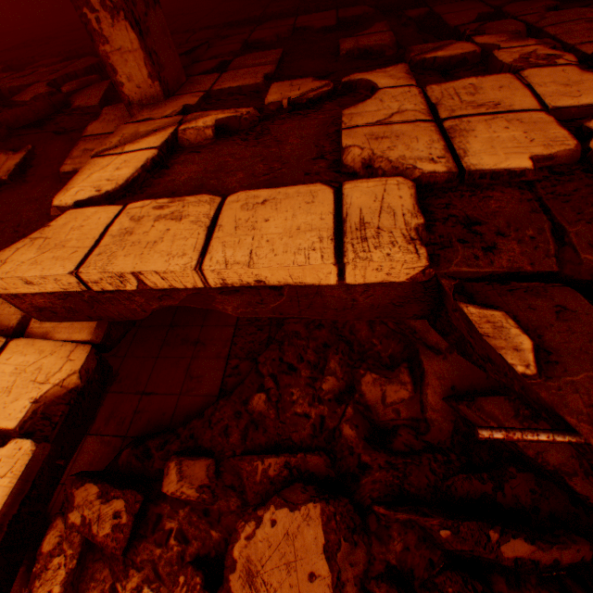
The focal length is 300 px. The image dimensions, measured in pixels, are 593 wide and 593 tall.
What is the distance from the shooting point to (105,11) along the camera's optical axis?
214 centimetres

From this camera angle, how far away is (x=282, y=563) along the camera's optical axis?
219cm

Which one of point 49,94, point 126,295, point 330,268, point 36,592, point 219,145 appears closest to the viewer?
point 330,268

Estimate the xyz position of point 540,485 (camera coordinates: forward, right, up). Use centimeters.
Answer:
(240, 198, -153)

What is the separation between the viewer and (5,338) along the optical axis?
6.22ft

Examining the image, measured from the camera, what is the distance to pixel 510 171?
1324mm

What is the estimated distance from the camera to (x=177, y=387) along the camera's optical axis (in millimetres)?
4129

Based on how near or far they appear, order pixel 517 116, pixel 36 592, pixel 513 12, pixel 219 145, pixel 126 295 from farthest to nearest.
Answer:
pixel 513 12 → pixel 36 592 → pixel 219 145 → pixel 517 116 → pixel 126 295

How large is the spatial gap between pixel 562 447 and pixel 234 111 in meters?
3.50

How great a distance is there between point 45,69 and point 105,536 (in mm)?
6286

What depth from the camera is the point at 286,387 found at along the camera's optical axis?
3.48m

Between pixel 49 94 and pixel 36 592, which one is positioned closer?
pixel 36 592

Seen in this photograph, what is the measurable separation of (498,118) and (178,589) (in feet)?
13.3

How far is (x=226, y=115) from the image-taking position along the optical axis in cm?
213

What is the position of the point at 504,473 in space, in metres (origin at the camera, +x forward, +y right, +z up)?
(2.47, 1.73, -1.47)

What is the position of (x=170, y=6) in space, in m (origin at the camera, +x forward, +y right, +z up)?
(6.95, -2.96, 6.79)

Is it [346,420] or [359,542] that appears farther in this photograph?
[346,420]

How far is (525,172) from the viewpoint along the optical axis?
4.33 feet

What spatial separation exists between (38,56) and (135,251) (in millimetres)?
6384

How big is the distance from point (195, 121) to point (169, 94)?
32.6 inches

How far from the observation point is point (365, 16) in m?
3.85

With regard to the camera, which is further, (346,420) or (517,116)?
(346,420)

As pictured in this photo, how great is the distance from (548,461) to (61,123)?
5798 millimetres
